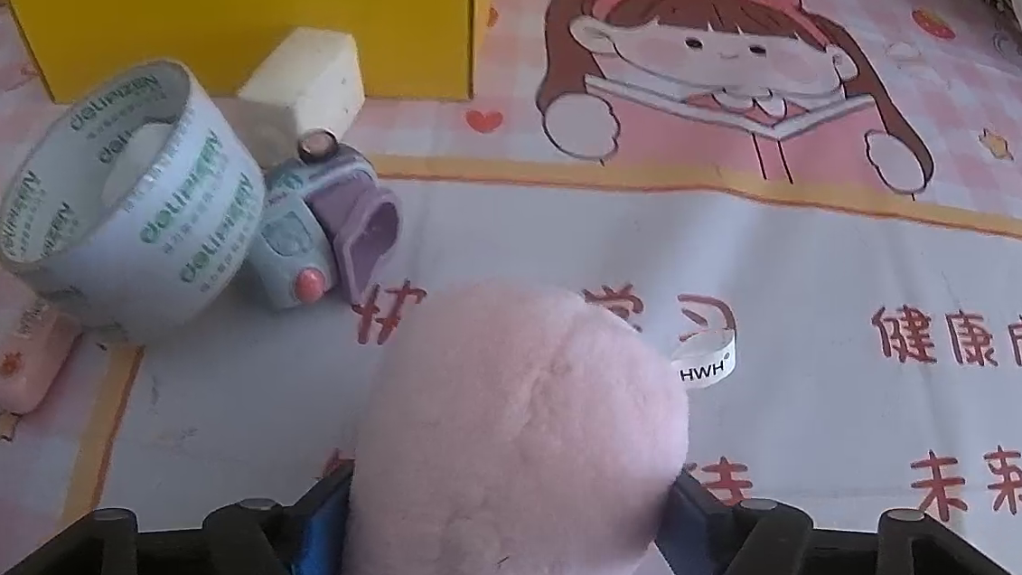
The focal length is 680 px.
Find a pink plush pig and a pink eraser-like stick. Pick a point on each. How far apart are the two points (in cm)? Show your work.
Pink plush pig: pixel (524, 430), depth ≈ 10.8 cm
Pink eraser-like stick: pixel (32, 353), depth ≈ 19.1 cm
Gap in the image plane ≈ 16.7 cm
Depth gap = 19.1 - 10.8 = 8.3 cm
Distance = √(gap in the image plane² + depth gap²) = √(16.7² + 8.3²) = 18.6 cm
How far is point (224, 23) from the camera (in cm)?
25.8
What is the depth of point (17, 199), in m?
0.175
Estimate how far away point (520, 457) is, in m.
0.107
